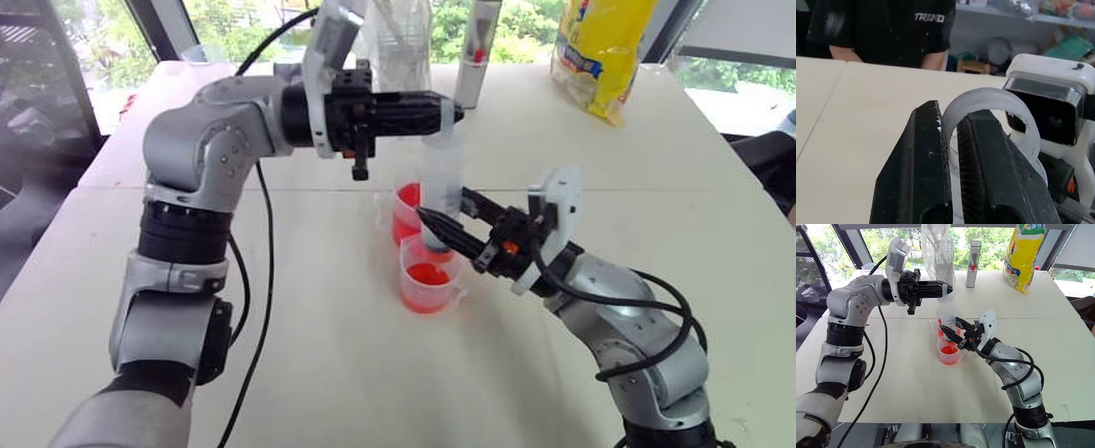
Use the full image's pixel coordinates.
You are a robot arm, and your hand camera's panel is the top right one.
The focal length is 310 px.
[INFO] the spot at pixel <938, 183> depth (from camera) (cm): 6.4
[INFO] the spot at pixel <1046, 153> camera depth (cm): 20.7
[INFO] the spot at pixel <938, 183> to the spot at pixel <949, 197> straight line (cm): 0.3
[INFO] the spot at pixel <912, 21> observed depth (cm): 94.6
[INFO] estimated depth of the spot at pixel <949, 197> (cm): 6.3
